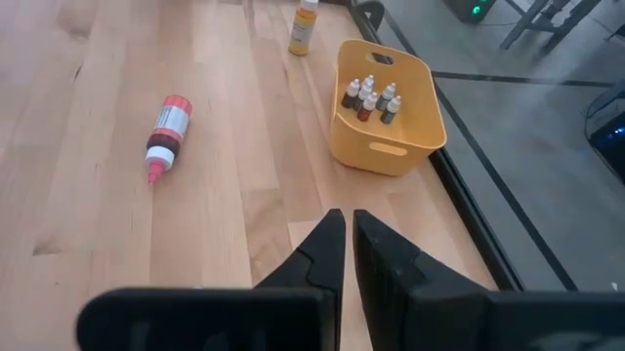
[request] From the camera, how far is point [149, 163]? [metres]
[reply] 0.342 metres.
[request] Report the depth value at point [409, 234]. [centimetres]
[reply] 39.5 centimetres.
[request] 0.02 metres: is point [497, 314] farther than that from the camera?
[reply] Yes.
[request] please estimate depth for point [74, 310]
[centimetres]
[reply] 26.3 centimetres.
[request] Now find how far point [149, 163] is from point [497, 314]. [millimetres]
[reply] 363 millimetres.
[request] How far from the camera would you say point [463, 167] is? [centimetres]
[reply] 177.0 centimetres.
